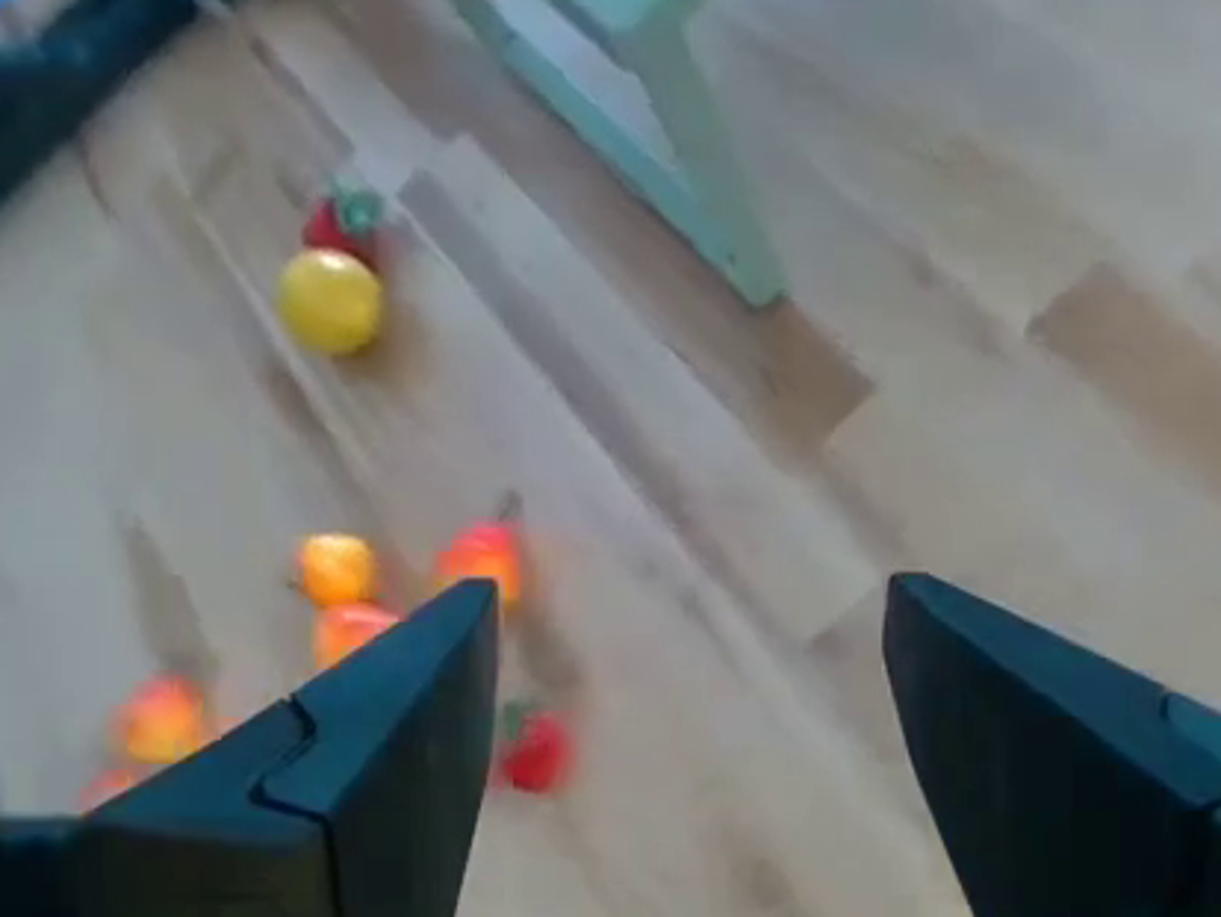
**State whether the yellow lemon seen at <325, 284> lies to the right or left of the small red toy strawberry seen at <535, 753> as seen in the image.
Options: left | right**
left

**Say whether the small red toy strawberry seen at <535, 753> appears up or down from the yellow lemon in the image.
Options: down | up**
down

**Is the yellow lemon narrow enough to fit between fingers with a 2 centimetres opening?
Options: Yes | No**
No

